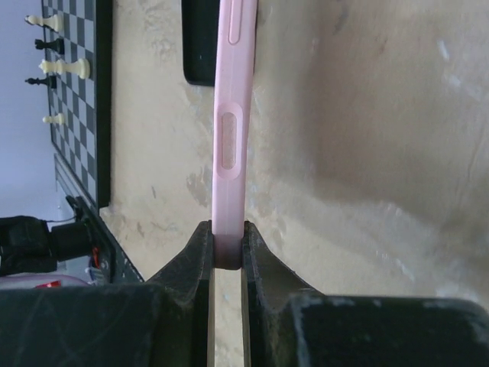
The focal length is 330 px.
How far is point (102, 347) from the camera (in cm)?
3.1
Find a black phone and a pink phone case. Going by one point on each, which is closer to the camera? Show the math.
Black phone: at (202, 56), depth ≈ 25.7 cm
Pink phone case: at (236, 34), depth ≈ 10.8 cm
Comparison: 10.8 < 25.7
Closer: pink phone case
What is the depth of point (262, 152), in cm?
22.6
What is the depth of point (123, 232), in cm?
48.3
